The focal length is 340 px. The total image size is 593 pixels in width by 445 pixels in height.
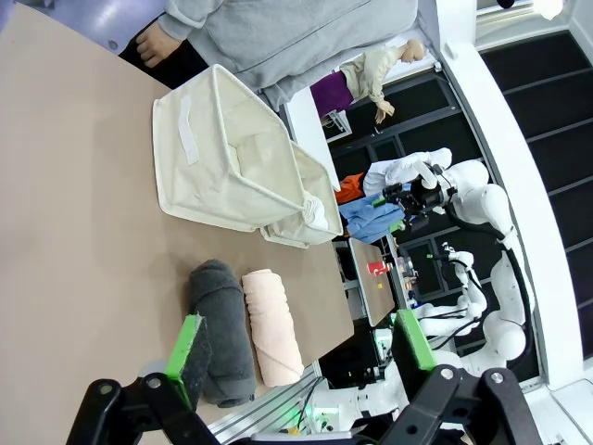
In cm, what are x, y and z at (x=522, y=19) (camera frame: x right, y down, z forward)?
(294.8, -270.8, 304.7)

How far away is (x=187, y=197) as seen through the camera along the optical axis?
479 mm

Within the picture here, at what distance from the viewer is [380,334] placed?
2033 mm

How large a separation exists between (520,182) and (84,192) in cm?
407.1

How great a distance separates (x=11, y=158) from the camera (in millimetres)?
261

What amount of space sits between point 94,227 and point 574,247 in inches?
170.28

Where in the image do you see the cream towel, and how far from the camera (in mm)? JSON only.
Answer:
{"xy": [272, 326], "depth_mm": 572}

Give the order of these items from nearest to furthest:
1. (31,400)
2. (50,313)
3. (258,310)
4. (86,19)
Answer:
1. (31,400)
2. (50,313)
3. (258,310)
4. (86,19)

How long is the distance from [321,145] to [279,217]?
1176 mm

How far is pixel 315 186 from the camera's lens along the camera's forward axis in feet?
3.350

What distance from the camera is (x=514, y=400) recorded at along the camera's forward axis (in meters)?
0.077

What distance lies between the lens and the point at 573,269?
2.932m

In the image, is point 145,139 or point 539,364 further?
point 539,364

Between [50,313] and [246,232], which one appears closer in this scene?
[50,313]

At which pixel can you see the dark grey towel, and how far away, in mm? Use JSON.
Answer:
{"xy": [220, 334], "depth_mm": 427}

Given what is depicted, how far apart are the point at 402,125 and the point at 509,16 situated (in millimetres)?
2154

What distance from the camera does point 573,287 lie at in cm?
289.7

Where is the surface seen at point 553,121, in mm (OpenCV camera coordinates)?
(3130, -1284, 3084)

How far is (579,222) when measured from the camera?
9.614 ft
